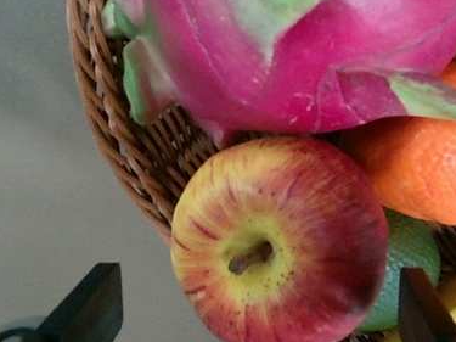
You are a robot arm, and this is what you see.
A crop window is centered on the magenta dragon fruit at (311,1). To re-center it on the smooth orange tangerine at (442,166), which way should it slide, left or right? Right
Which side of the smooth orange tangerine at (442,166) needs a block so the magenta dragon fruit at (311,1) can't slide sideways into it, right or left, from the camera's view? Left
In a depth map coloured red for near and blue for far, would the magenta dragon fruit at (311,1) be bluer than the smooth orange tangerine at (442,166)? No
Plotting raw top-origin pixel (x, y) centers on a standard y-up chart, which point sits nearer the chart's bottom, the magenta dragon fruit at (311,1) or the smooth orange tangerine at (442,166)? The magenta dragon fruit
